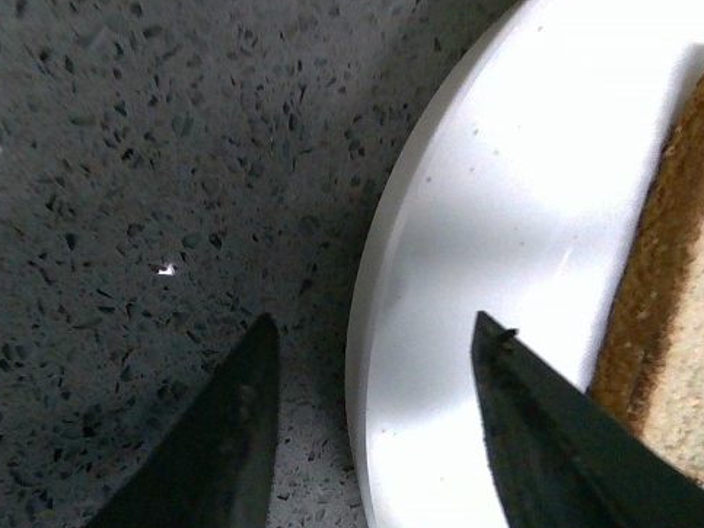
Q1. Which is closer to the gripper's fingertips, the white plate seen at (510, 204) or the bread?
1) the white plate
2) the bread
A1. 1

